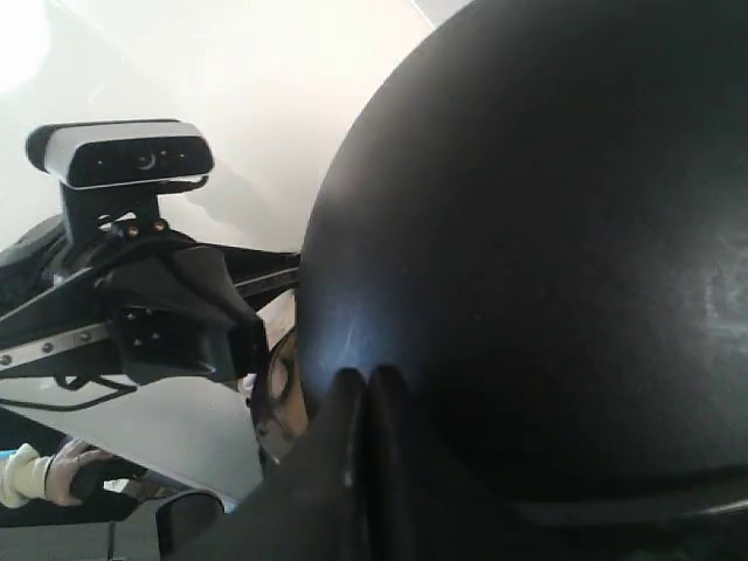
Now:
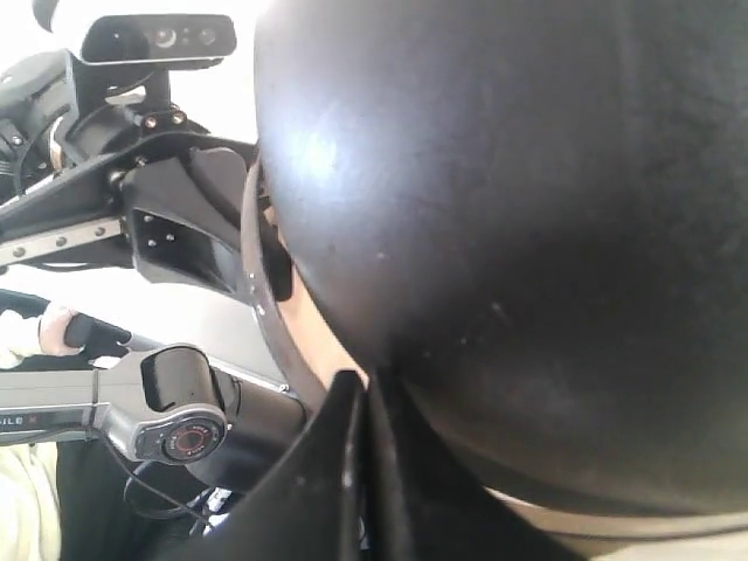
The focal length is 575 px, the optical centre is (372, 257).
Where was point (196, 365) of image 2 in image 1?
[216, 510]
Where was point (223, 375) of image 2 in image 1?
hidden
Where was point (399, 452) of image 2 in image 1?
on the gripper
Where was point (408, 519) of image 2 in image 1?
on the gripper
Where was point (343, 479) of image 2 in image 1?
on the gripper
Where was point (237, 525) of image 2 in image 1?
on the gripper
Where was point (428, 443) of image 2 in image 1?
on the gripper
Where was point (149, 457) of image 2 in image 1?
out of view
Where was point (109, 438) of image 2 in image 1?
out of view
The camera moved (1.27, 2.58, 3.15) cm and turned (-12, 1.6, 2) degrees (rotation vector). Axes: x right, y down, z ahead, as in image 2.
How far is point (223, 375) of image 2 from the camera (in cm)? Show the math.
In image 1: hidden, so can't triangulate
Depth ≈ 64.9 cm
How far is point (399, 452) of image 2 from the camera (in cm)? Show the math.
In image 1: it moves with the camera, so can't triangulate
Depth ≈ 8.4 cm
